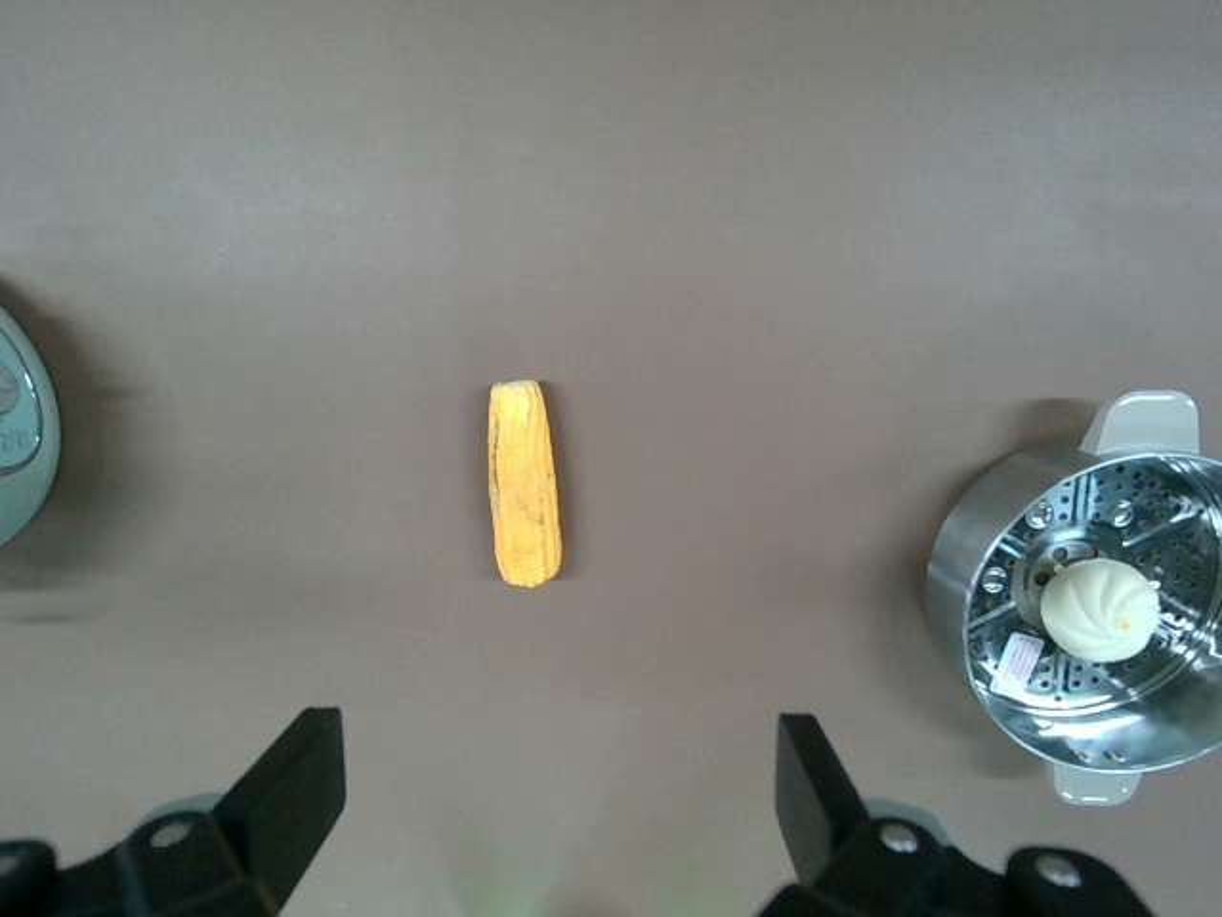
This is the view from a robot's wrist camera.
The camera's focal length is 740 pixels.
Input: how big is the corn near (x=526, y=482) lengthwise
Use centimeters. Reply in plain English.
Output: The true length of the corn near (x=526, y=482), not its pixel size, is 15.3cm.
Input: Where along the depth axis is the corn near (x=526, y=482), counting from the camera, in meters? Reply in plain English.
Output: The z-distance from the camera to the corn near (x=526, y=482) is 0.538m.
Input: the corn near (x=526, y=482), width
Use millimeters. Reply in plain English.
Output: Measured across, the corn near (x=526, y=482) comes to 52mm.
